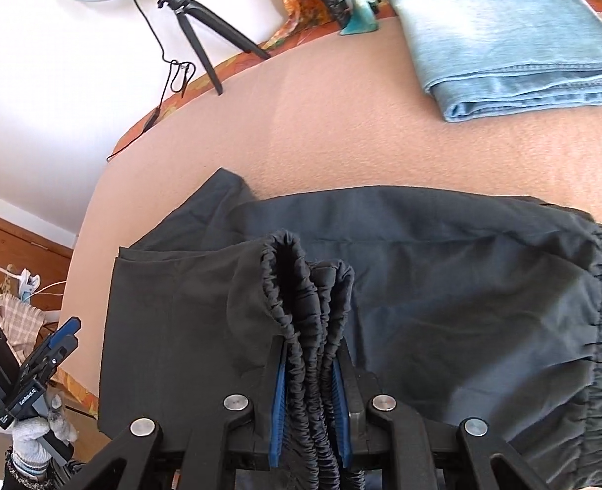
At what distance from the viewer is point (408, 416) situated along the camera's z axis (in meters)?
0.068

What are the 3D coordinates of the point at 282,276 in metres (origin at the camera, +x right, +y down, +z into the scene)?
(-0.006, 0.011, 0.109)

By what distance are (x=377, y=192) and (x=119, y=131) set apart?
2.673ft

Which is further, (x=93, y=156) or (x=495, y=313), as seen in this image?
(x=93, y=156)

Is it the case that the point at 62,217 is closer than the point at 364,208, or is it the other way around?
the point at 364,208

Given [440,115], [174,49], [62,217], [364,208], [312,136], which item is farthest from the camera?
[62,217]

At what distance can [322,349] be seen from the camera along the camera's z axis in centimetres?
10.4

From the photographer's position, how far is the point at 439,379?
0.147m

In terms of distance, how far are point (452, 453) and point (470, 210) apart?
12.5cm

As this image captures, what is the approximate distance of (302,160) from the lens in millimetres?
283

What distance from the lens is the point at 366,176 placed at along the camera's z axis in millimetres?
240

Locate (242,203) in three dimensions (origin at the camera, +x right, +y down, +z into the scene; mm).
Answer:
(-54, -38, 275)

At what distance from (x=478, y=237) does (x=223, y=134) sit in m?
0.337

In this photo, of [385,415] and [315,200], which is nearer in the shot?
[385,415]

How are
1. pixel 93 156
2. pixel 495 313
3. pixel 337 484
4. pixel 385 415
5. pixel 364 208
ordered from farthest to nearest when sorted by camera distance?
pixel 93 156
pixel 364 208
pixel 495 313
pixel 337 484
pixel 385 415

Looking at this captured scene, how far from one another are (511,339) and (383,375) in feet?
0.256

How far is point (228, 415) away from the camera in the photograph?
7.0 cm

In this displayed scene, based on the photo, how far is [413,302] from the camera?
6.59 inches

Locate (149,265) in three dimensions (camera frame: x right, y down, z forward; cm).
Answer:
(-17.7, 2.2, 32.3)

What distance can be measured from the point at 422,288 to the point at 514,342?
6.2 cm

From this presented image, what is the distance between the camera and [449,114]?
0.215 m

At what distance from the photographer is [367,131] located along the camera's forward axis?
0.844 ft

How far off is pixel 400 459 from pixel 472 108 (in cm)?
24.9
